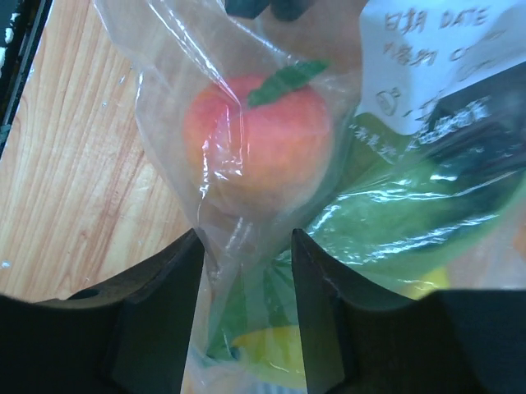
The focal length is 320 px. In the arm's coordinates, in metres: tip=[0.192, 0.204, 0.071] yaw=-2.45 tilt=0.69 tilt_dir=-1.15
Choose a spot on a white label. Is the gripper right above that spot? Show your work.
White label: pixel (428, 51)
Where the gripper would land: (238, 221)
Offset right in the picture ≈ 0.061 m
Offset up in the picture ≈ 0.077 m
Picture right, in the arm's axes = (cos(yaw), sin(yaw)) = (cos(-2.45), sin(-2.45)) = (-0.770, -0.638)
Picture up, in the arm's axes = (-sin(yaw), cos(yaw)) = (0.638, -0.770)
Move = offset right · picture right + offset up · picture up = 0.061 · (-0.770, -0.638) + 0.077 · (0.638, -0.770) = (0.002, -0.098) m
New position = tip + move = (0.192, 0.204) + (0.002, -0.098) = (0.194, 0.106) m
Length of the move = √(0.002² + (-0.098)²) = 0.098 m
Lined up (within 0.02 m)? 0.098 ≥ 0.02, so no
